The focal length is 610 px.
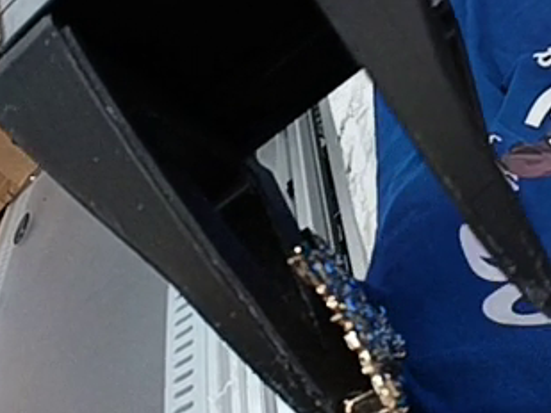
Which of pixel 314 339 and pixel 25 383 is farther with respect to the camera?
pixel 25 383

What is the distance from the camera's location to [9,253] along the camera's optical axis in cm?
74.3

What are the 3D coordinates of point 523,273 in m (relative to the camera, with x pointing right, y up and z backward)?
(0.032, -0.009, -0.075)

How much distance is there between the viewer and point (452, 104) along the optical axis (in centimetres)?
7.1

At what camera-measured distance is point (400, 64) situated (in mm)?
73

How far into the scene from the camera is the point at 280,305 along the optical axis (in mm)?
92

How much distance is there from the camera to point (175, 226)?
0.09 meters

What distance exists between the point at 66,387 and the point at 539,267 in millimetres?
462

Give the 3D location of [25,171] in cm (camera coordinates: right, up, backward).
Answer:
(-36.5, 4.2, -84.1)

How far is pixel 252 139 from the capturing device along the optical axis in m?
0.14

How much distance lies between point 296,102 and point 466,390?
0.417 feet

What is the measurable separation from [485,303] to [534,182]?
0.193 feet

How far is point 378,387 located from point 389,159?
234 mm

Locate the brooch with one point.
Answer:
[348, 342]

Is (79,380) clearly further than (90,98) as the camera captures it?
Yes

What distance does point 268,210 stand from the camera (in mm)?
121

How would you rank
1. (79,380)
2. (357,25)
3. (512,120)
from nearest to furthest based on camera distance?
(357,25), (512,120), (79,380)

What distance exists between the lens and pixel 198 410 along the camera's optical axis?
0.34 metres
